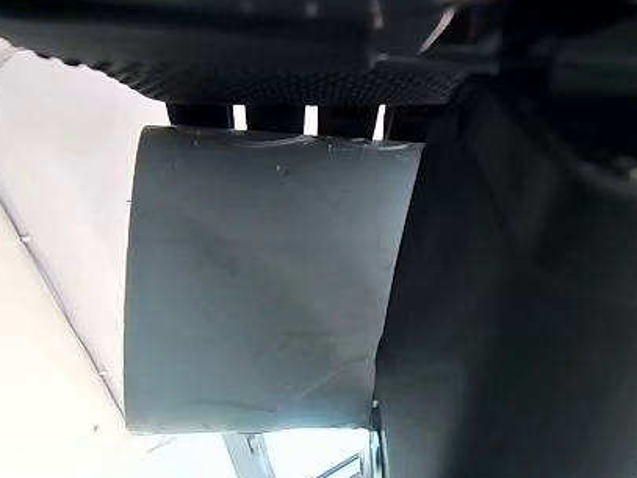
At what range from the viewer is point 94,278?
664mm

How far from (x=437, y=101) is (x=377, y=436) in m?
0.060

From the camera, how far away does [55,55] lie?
58 millimetres

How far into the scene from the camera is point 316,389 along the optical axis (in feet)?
0.313

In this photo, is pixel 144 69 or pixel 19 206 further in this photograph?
pixel 19 206

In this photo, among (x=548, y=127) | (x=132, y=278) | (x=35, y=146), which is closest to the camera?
(x=548, y=127)

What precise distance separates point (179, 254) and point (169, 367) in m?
0.023

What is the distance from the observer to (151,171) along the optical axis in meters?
0.094

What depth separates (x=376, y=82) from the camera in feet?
0.224

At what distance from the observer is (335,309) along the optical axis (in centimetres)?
9.4

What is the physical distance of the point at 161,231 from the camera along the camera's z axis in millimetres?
92

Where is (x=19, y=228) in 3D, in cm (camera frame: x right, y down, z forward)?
(-38.0, -1.4, 57.7)

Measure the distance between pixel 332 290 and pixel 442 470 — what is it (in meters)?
0.039

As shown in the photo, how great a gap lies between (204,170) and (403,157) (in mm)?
43

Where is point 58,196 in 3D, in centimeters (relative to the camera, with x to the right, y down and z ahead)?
(-33.4, -5.4, 58.5)

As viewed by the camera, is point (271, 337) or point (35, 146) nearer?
point (271, 337)

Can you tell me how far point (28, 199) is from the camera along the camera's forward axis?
566 millimetres

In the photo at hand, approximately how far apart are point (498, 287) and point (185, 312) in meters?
0.063

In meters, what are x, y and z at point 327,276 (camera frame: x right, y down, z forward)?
(0.002, 0.008, 0.095)

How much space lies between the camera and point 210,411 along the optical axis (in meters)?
0.096

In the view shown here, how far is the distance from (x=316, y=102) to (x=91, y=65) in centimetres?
3.9

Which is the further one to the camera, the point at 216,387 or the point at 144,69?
the point at 216,387

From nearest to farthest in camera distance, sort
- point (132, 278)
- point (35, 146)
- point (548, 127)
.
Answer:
point (548, 127) → point (132, 278) → point (35, 146)
